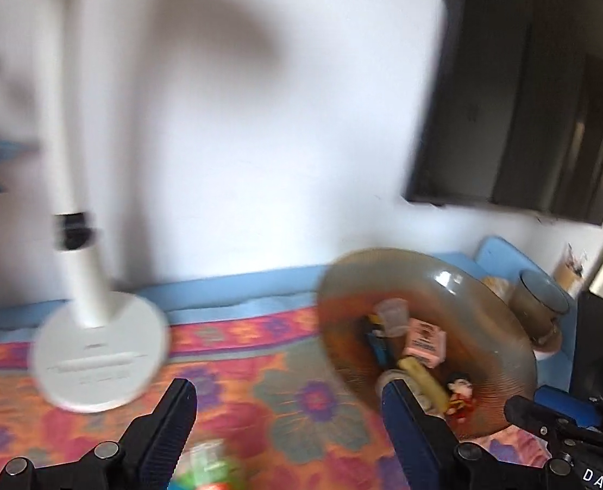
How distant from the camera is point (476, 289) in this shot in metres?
0.408

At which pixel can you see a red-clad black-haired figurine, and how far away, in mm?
(461,396), 295 mm

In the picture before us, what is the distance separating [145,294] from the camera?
39.3cm

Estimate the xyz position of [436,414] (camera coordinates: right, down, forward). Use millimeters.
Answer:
(141, 167, 289)

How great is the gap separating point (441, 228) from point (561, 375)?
344mm

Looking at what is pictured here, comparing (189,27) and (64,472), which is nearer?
(64,472)

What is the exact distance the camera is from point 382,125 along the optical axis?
1.402ft

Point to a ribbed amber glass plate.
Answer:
(344, 326)

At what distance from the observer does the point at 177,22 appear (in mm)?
267

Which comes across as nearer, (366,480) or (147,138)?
(366,480)

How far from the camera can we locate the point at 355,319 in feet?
1.304

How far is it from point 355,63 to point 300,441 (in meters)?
0.417

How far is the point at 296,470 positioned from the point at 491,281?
0.467m

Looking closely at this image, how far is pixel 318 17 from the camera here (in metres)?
0.317

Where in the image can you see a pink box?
(426,342)

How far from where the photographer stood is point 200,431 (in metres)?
0.249

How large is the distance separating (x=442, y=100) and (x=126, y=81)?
328 millimetres

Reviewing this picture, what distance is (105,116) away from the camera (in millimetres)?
287

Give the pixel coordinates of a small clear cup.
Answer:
(390,312)

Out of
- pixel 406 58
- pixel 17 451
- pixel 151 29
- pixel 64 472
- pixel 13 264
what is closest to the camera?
pixel 64 472

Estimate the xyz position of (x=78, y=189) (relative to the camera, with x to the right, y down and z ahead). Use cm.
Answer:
(-19.2, -5.6, 24.2)
